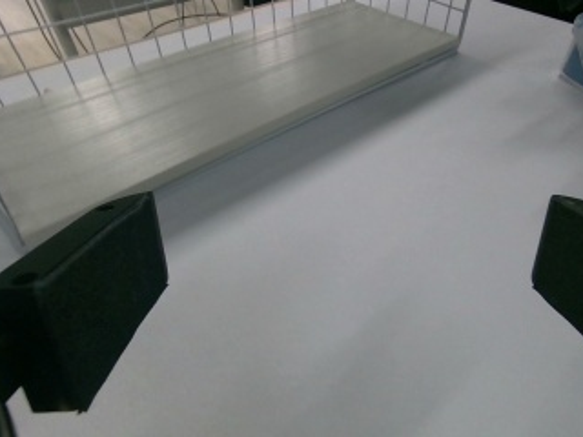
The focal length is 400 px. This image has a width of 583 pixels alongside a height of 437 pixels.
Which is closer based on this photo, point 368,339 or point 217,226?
point 368,339

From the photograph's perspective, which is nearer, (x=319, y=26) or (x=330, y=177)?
(x=330, y=177)

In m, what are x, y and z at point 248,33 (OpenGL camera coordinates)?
(-0.042, 0.183, -0.395)

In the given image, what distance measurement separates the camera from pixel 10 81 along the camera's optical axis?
357 mm

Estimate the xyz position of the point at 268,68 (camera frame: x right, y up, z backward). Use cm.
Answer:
(-1.9, 12.8, -33.9)

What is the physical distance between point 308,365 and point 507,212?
152 mm

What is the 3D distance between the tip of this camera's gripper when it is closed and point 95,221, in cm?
5.8

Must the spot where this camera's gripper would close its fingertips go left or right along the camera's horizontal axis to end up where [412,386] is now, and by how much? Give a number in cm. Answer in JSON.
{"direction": "right", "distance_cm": 3.8}

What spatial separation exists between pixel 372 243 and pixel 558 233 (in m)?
0.14

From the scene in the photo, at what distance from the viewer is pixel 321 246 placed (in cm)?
21.8

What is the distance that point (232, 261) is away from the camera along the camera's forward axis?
0.21m

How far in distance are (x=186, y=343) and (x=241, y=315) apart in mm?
27

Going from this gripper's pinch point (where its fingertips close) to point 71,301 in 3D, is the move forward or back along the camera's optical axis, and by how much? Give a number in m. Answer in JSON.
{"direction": "back", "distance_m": 0.040}

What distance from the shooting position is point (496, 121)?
0.980ft

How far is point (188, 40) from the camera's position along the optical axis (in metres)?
0.39

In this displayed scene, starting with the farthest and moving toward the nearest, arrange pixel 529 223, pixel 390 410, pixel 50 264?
pixel 529 223
pixel 390 410
pixel 50 264

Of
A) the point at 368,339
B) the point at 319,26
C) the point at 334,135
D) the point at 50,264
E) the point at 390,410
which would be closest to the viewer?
the point at 50,264

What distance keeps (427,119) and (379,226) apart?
0.13 metres

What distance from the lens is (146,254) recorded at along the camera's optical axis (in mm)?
88

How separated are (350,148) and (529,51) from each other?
254 mm

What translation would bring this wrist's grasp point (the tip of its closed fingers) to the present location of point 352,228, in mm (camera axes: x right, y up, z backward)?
(22, -10, -120)

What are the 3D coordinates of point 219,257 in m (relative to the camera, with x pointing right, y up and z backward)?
(-0.038, -0.021, -0.217)

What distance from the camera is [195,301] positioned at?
0.652 feet

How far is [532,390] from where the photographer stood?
6.25 inches

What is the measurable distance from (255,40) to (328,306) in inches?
11.36

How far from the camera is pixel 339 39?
0.38m
